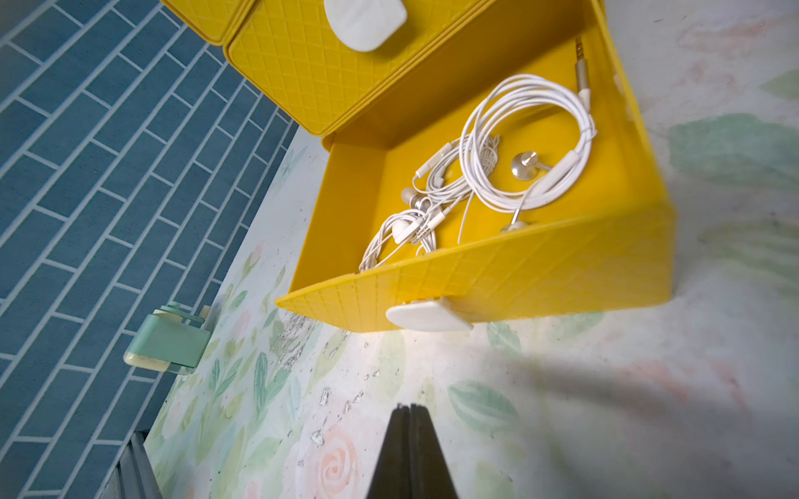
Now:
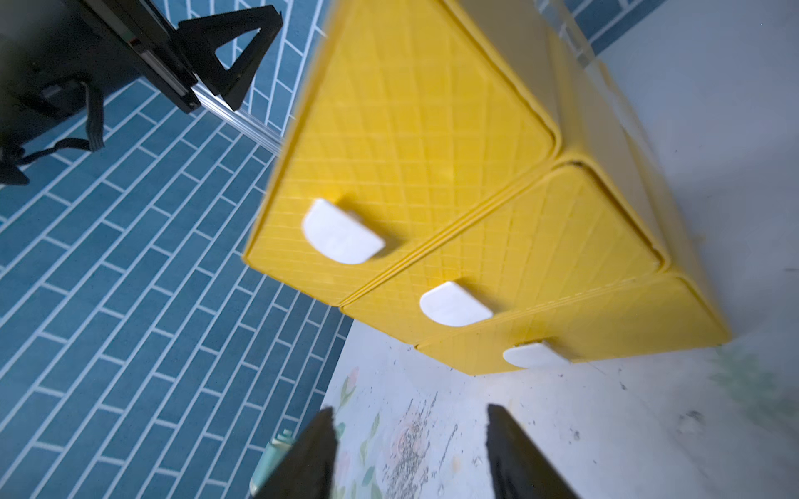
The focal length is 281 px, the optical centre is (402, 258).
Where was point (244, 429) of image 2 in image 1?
[119, 314]
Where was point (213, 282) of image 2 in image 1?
[50, 127]
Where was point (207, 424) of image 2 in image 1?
[58, 304]
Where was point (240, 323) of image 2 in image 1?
[102, 190]
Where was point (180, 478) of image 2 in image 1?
[19, 363]
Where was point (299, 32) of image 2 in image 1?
out of view
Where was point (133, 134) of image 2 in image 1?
out of view
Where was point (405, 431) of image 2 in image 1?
hidden
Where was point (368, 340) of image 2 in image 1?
[278, 213]
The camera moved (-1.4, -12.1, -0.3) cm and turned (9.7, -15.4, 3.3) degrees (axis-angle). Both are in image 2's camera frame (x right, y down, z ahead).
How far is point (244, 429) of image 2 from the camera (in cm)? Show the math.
In image 1: (119, 314)
Lens distortion: small, but non-square pixels can throw off triangulation
Depth by eye ≈ 56.1 cm
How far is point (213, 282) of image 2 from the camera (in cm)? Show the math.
In image 1: (50, 127)
Lens distortion: small, but non-square pixels can throw off triangulation
Depth by eye ≈ 59.2 cm
